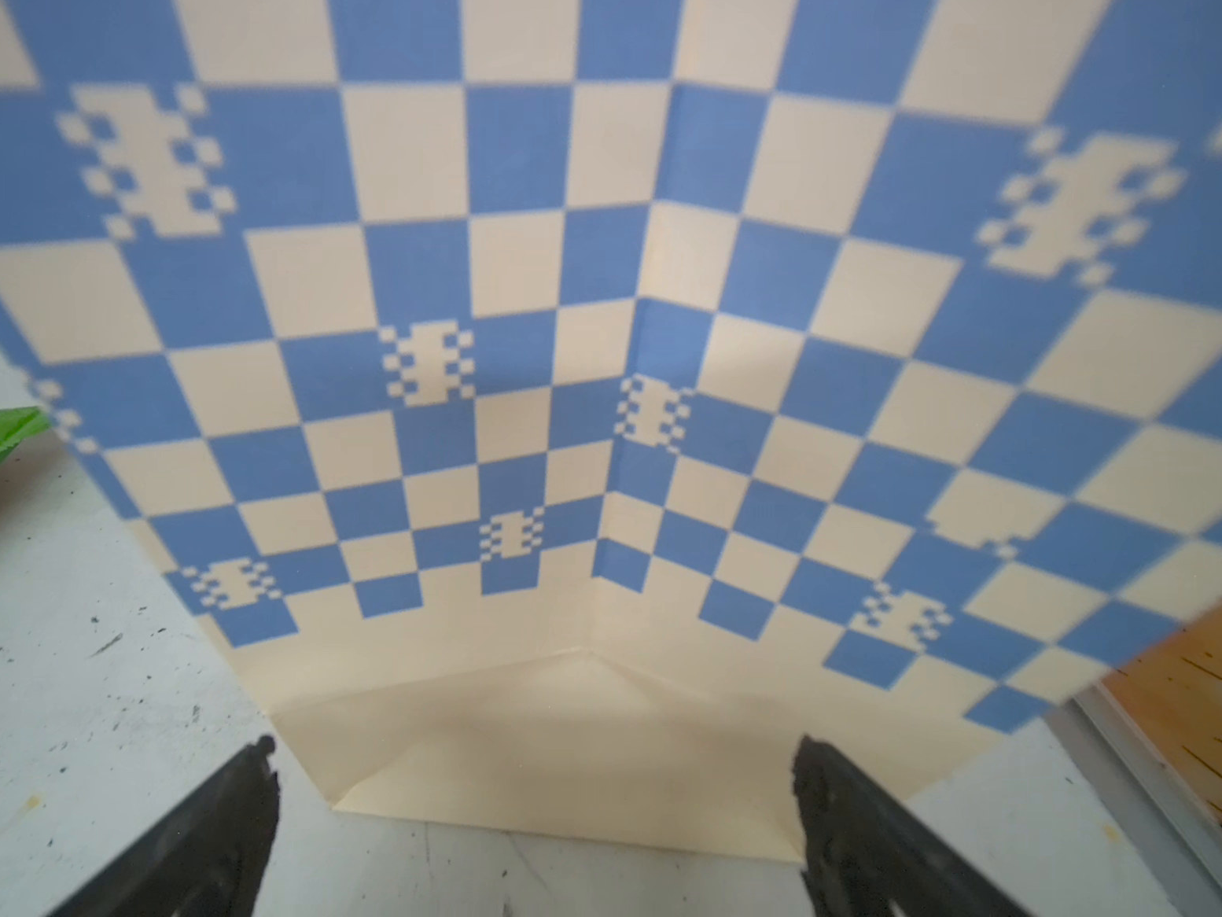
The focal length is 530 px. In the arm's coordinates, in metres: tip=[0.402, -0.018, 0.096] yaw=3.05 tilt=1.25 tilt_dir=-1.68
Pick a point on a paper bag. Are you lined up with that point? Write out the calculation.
Paper bag: pixel (667, 374)
Where the gripper would land, going straight down: (518, 885)
Offset right in the picture ~ 0.018 m
Offset up in the picture ~ 0.031 m
Picture right, in the arm's axes = (cos(yaw), sin(yaw)) = (cos(3.05), sin(3.05)) = (-0.996, 0.091)
Picture up, in the arm's axes = (-sin(yaw), cos(yaw)) = (-0.091, -0.996)
Move = offset right * picture right + offset up * picture up = 0.018 * (-0.996, 0.091) + 0.031 * (-0.091, -0.996) = (-0.021, -0.029) m
New position = tip + move = (0.402, -0.018) + (-0.021, -0.029) = (0.381, -0.047) m
Distance to move = sqrt((-0.021)**2 + (-0.029)**2) = 0.036 m
Lined up (within 0.02 m)? 0.036 >= 0.02, so no
